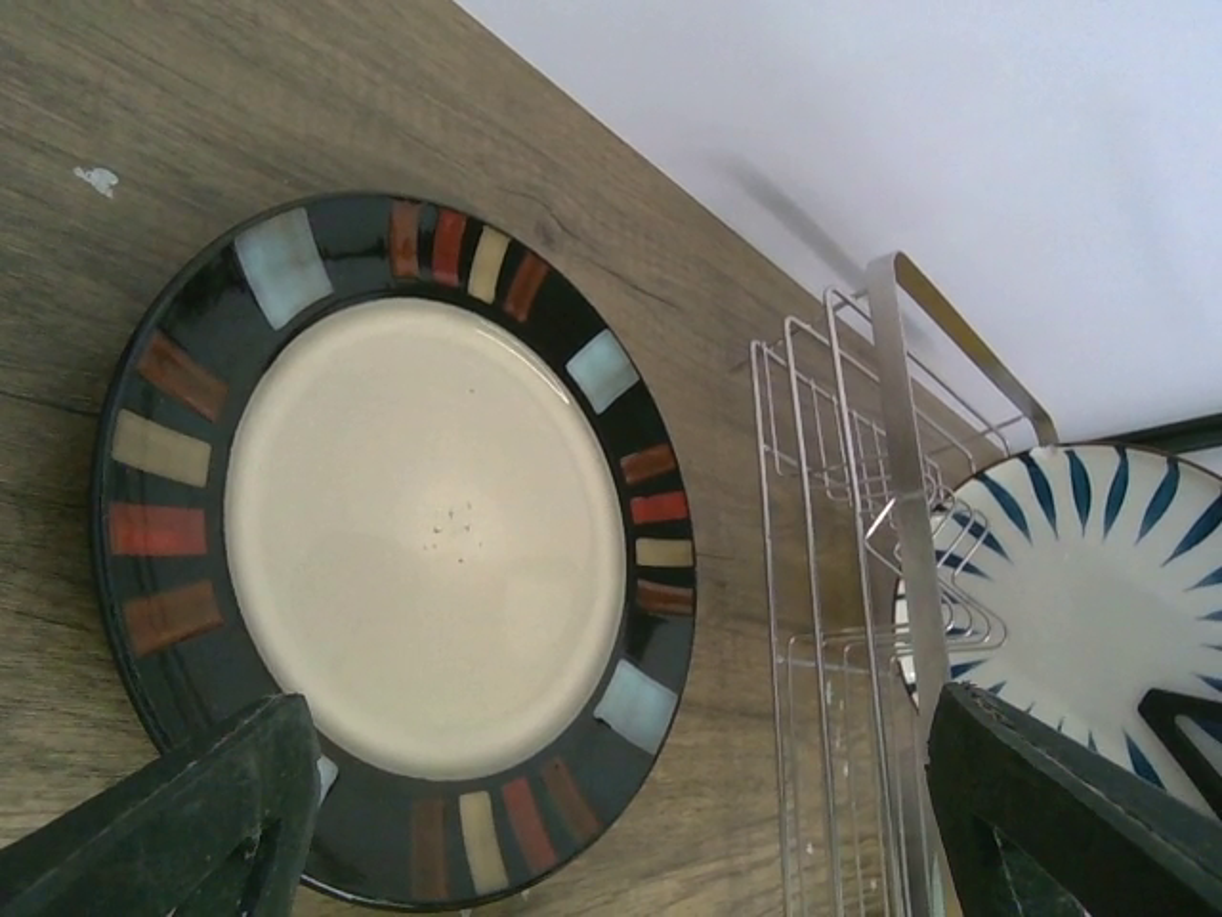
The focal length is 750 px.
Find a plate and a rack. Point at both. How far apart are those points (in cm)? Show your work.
Plate: pixel (392, 497), depth: about 23.8 cm
Rack: pixel (867, 438), depth: about 57.4 cm
Difference across the image: about 26.5 cm
Depth difference = 57.4 - 23.8 = 33.6 cm
Total distance = sqrt(difference across the image^2 + depth difference^2) = sqrt(26.5^2 + 33.6^2) = 42.8 cm
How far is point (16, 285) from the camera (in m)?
0.183
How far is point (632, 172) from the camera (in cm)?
41.1
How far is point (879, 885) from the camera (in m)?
0.432
